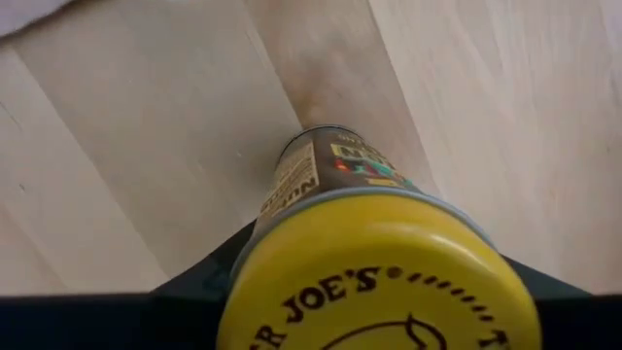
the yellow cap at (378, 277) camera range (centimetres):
4
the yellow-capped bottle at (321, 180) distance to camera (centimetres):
6
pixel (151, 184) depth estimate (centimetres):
15
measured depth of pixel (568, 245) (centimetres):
17
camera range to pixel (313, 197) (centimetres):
6
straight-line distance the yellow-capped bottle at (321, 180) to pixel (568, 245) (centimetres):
17
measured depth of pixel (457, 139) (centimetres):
15
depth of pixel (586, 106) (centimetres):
15
